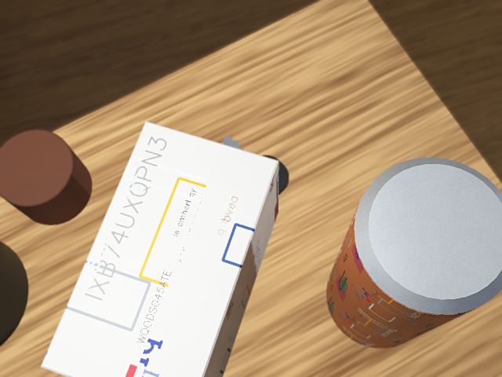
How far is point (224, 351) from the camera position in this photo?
286mm

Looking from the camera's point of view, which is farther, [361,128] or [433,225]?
[361,128]

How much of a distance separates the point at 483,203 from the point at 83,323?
15.9 cm

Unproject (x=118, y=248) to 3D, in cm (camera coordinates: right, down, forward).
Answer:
(-5.6, 2.5, 25.8)

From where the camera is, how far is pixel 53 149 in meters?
0.320

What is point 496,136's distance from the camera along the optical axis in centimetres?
156.0

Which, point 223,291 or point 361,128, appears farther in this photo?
point 361,128

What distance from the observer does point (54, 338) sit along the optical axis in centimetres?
24.7

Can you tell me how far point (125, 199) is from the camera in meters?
0.265

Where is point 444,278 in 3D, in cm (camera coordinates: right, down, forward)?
(6.0, 2.8, 19.2)

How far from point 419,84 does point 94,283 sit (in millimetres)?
222

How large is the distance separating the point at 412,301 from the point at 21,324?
0.221m

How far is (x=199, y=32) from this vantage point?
169.7cm

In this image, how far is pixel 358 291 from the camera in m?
0.226

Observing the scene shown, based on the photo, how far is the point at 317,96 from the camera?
36.4cm

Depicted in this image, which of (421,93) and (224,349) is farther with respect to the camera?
(421,93)

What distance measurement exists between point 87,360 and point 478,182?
0.162 m

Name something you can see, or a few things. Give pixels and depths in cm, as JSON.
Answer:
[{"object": "can", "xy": [417, 252], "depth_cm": 19.5}]
